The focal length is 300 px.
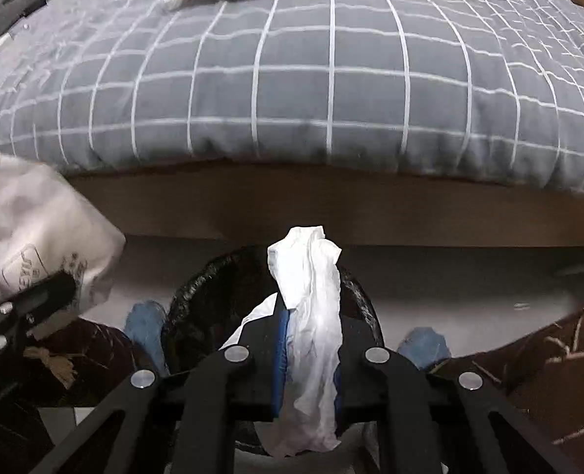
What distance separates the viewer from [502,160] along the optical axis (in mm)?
182

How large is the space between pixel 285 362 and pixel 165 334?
34.3 centimetres

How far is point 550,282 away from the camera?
1.845ft

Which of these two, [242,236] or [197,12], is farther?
[242,236]

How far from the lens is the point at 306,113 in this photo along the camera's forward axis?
18.0cm

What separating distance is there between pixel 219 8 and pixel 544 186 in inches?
13.04

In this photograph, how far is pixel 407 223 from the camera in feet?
1.063

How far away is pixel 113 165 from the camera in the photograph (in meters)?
0.218

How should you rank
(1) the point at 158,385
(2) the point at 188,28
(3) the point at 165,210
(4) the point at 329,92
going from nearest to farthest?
(1) the point at 158,385
(4) the point at 329,92
(2) the point at 188,28
(3) the point at 165,210

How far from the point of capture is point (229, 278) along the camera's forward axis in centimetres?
41.9

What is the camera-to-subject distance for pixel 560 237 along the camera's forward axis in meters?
0.323

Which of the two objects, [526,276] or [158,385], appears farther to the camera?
[526,276]

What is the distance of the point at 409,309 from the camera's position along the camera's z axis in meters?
0.584

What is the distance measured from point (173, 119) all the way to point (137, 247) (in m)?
0.606

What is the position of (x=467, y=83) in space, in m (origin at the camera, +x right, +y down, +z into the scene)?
(0.120, -0.106, 0.163)

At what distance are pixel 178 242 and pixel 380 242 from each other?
497 mm

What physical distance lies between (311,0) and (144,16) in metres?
0.175

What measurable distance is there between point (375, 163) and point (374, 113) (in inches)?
1.42

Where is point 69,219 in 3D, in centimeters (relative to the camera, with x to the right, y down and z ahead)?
(-11.3, -0.8, 12.4)

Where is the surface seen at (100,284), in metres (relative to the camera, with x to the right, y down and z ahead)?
(-0.108, 0.028, 0.145)

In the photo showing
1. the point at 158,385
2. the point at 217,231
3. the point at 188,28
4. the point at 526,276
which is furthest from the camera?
the point at 526,276

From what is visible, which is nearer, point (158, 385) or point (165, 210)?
point (158, 385)

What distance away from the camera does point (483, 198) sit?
0.839 ft
